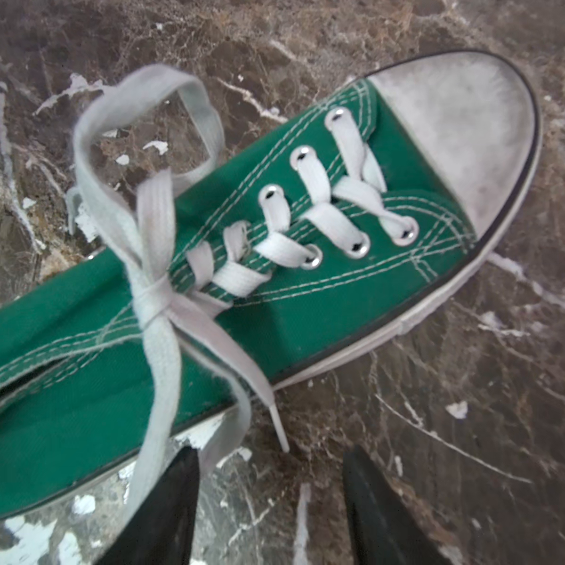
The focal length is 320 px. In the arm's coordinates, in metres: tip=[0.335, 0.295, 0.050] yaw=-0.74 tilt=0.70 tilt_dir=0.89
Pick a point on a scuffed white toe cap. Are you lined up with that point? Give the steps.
Scuffed white toe cap: pixel (461, 100)
Going straight down, the gripper lands at: (271, 434)
Gap right in the picture ≈ 0.070 m
Gap up in the picture ≈ 0.112 m
Picture right, in the arm's axes = (cos(yaw), sin(yaw)) = (cos(-0.74), sin(-0.74)) = (0.738, -0.674)
Picture up, in the arm's axes = (-sin(yaw), cos(yaw)) = (0.674, 0.738)
Move = gap right * picture right + gap up * picture up = 0.070 * (0.738, -0.674) + 0.112 * (0.674, 0.738) = (0.127, 0.035) m
New position = tip + move = (0.335, 0.295) + (0.127, 0.035) = (0.462, 0.330) m
Length of the move = sqrt(0.127^2 + 0.035^2) = 0.132 m
Lined up (within 0.02 m)? 0.132 >= 0.02, so no
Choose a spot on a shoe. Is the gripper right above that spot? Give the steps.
Shoe: pixel (273, 262)
Going straight down, the gripper lands at: (271, 434)
Gap right in the picture ≈ 0.002 m
Gap up in the picture ≈ 0.059 m
Picture right, in the arm's axes = (cos(yaw), sin(yaw)) = (cos(-0.74), sin(-0.74)) = (0.738, -0.674)
Picture up, in the arm's axes = (-sin(yaw), cos(yaw)) = (0.674, 0.738)
Move = gap right * picture right + gap up * picture up = 0.002 * (0.738, -0.674) + 0.059 * (0.674, 0.738) = (0.041, 0.042) m
New position = tip + move = (0.335, 0.295) + (0.041, 0.042) = (0.376, 0.337) m
Length of the move = sqrt(0.041^2 + 0.042^2) = 0.059 m
Lined up (within 0.02 m)? 0.059 >= 0.02, so no
